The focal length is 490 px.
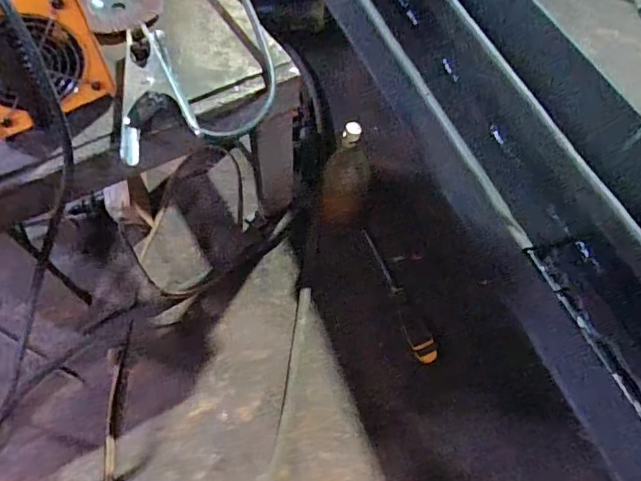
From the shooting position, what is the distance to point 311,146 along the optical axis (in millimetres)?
855

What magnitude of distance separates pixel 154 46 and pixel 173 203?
0.326m

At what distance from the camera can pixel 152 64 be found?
18.85 inches

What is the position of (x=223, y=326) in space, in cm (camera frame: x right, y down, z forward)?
(-13.1, 11.7, 67.5)

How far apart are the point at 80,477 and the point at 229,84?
478mm

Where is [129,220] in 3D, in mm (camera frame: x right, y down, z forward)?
(-268, -28, 705)

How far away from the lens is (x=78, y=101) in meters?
0.474

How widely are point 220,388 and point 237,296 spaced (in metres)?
0.127

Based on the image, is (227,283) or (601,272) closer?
(601,272)

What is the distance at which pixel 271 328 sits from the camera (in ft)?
2.215

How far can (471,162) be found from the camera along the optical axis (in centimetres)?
50.7

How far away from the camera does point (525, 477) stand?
1.991 feet

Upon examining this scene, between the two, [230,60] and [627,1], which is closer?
[230,60]

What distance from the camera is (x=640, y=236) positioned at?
39.0cm

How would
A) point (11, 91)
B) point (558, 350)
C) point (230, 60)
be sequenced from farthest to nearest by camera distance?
1. point (230, 60)
2. point (558, 350)
3. point (11, 91)

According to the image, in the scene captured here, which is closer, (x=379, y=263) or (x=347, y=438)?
(x=347, y=438)

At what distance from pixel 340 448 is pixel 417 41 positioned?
528 millimetres

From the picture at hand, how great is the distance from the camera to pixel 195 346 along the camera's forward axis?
0.662 meters

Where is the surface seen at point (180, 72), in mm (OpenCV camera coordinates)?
(-140, -169, 501)

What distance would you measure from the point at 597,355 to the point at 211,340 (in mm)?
459

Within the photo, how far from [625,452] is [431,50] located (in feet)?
1.607

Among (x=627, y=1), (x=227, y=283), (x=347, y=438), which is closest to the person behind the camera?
(x=347, y=438)

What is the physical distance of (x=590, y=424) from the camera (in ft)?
1.489
